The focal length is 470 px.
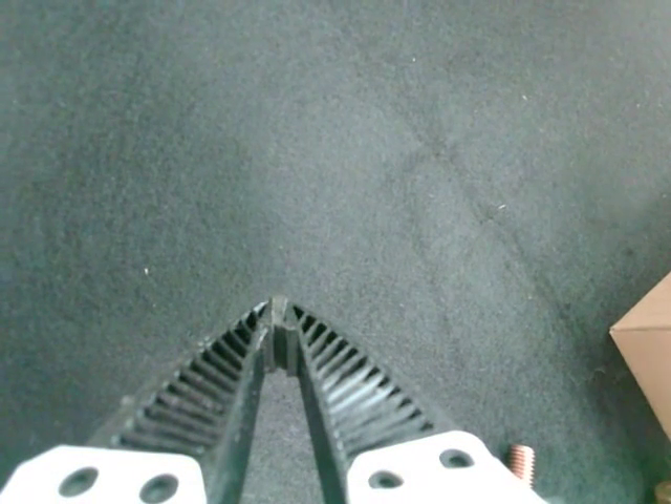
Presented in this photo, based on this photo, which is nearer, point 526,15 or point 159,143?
point 159,143

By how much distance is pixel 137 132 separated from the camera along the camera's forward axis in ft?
0.493

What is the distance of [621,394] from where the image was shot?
0.635ft

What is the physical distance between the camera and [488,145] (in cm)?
19.9

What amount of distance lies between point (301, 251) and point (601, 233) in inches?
5.47

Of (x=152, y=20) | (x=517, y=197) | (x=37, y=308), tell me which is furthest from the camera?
(x=517, y=197)

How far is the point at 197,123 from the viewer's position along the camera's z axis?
0.158 meters

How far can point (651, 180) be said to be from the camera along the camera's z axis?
0.230 m

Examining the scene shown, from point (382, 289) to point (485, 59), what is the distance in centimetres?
11.8

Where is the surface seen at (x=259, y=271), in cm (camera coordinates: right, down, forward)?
(-2.4, 0.7, 15.3)

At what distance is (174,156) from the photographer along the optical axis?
0.153 meters

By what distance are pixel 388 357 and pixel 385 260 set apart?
34mm

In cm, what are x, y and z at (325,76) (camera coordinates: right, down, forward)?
(-0.3, -6.6, 17.9)

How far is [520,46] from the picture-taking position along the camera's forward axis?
21.9 cm

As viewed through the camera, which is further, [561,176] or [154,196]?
[561,176]

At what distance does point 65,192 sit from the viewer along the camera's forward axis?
139mm

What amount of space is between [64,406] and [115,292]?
0.107ft

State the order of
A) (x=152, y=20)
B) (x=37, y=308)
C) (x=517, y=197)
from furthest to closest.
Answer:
(x=517, y=197)
(x=152, y=20)
(x=37, y=308)

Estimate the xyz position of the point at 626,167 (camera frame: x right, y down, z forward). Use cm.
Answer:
(13.9, -4.0, 22.5)

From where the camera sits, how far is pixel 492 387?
0.173 metres

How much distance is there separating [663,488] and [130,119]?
0.240 m

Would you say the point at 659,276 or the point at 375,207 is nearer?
the point at 375,207
